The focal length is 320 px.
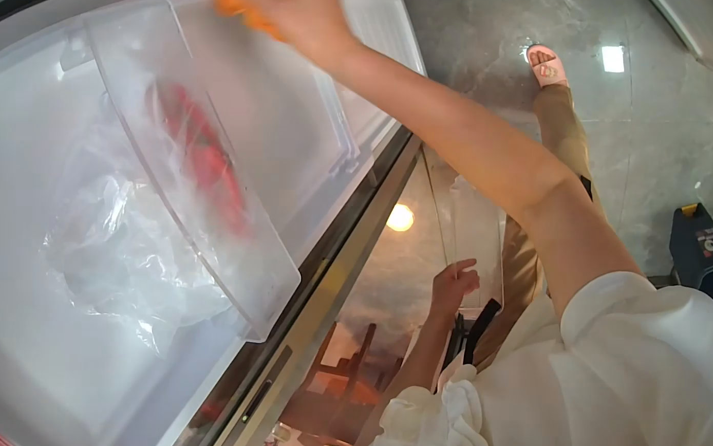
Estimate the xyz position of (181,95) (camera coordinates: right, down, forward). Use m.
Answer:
(-0.114, -0.083, 0.170)

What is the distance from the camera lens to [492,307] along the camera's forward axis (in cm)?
46.3

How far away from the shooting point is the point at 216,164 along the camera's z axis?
19.6cm

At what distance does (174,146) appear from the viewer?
16.7 cm

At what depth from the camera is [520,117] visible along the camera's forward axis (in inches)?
38.17

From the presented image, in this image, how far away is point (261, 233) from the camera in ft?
0.77

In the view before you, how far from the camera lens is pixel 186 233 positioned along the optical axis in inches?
6.76

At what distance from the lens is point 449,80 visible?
953mm

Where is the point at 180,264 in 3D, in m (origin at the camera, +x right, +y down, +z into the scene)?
(-0.112, 0.028, 0.177)

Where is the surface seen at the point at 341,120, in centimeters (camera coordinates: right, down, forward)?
(-2.3, -15.6, 46.4)

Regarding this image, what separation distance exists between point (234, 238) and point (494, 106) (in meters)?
1.03

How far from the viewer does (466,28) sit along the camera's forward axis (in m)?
0.83

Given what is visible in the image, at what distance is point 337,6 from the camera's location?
21.7cm
